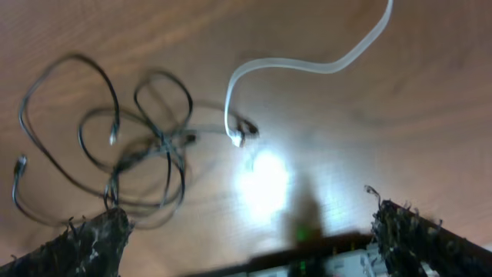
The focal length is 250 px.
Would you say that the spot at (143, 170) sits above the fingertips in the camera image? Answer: Yes
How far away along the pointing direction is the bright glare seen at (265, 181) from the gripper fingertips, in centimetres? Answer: 25.6 cm
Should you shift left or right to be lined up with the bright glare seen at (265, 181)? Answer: Right
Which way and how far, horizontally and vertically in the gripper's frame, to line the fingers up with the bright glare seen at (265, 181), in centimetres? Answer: 3.3 cm to the right, 15.4 cm down
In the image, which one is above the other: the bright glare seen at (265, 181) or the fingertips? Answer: The bright glare seen at (265, 181)
